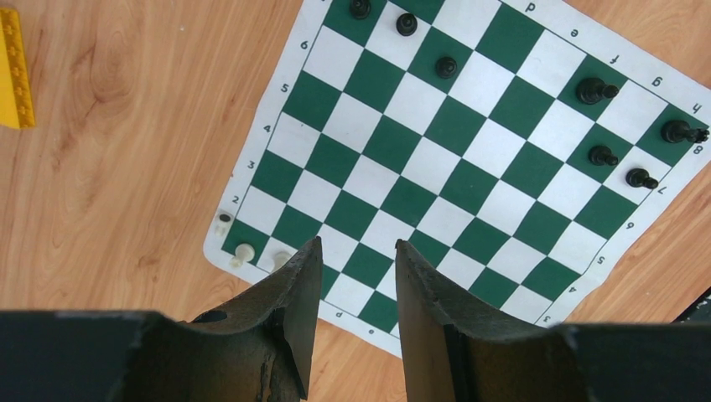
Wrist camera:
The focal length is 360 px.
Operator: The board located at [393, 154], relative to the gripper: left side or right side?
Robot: right
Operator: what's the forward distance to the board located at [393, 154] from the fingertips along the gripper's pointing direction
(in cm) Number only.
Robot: 14.3
